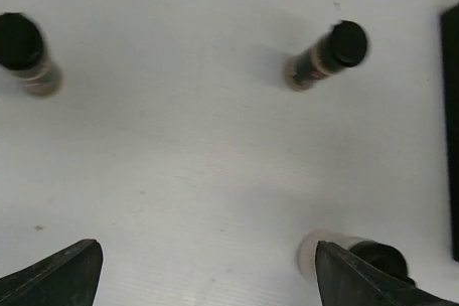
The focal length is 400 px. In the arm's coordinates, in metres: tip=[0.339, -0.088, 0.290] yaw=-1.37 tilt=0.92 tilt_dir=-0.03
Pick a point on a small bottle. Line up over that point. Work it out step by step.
Small bottle: at (341, 49)
Where the gripper would land: (141, 221)
Error right in the picture ≈ 0.161 m
Error up in the picture ≈ 0.154 m
Picture right, in the arm's axes = (cos(yaw), sin(yaw)) = (cos(-1.37), sin(-1.37)) = (0.199, -0.980)
Picture up, in the arm's axes = (-sin(yaw), cos(yaw)) = (0.980, 0.199)
Move = error right × picture right + error up × picture up = 0.161 × (0.199, -0.980) + 0.154 × (0.980, 0.199) = (0.183, -0.127) m
Target = tip + move = (0.339, -0.088) + (0.183, -0.127) = (0.522, -0.215) m
Length of the move = √(0.183² + (-0.127)²) = 0.223 m
Lined up already (within 0.02 m)? 0.223 ≥ 0.02, so no
